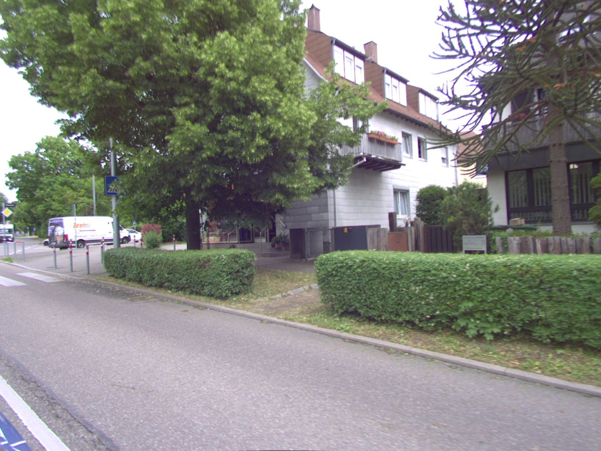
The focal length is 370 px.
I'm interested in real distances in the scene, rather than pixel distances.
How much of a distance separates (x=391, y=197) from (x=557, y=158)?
25.0 feet

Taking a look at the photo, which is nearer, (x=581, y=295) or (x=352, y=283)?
(x=581, y=295)

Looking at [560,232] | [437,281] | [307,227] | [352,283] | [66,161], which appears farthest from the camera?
[66,161]

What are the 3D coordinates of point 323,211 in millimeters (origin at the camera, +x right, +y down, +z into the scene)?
(896, -543, 14746)

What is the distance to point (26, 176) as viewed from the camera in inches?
1944

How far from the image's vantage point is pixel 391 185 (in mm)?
18587

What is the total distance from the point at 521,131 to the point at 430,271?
10089 millimetres

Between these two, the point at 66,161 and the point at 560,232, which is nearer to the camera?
the point at 560,232

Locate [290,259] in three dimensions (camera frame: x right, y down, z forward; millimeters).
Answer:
(-366, 1259, 14207)

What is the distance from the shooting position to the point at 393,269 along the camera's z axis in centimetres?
505

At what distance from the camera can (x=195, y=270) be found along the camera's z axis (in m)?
7.67

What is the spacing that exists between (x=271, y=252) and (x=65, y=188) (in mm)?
45049

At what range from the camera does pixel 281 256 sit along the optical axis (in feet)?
51.4

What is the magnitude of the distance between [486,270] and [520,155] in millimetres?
8414

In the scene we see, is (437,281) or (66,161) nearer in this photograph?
(437,281)

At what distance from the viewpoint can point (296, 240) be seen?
46.1 ft

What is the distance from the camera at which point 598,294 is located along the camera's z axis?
3848 millimetres

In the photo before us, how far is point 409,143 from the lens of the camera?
67.7 ft

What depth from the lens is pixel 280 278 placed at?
368 inches

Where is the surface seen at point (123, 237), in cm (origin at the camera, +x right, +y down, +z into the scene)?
(-1555, 101, 3234)

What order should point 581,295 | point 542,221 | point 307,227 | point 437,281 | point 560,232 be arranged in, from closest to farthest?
point 581,295
point 437,281
point 560,232
point 542,221
point 307,227

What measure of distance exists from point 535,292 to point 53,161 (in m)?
59.5

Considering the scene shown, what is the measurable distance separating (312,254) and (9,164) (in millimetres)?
55925
